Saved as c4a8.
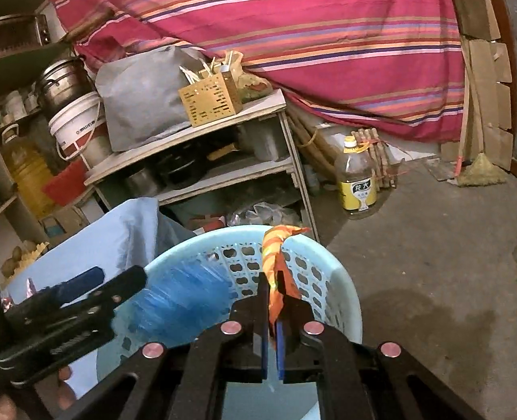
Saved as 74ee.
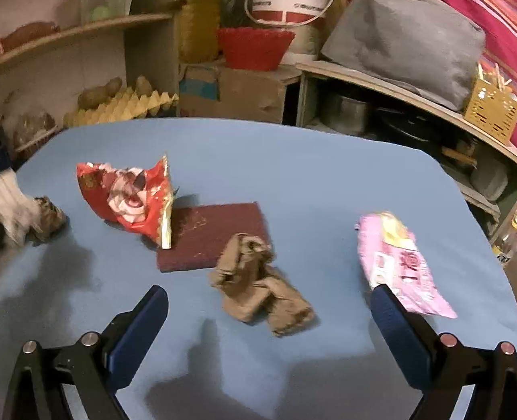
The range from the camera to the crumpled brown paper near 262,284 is 5 inches.
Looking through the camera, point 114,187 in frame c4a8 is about 35 inches away.
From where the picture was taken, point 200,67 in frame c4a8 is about 30 inches away.
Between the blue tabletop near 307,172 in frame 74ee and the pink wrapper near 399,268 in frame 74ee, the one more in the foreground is the pink wrapper.
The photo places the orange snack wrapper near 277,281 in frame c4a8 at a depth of 4 inches.
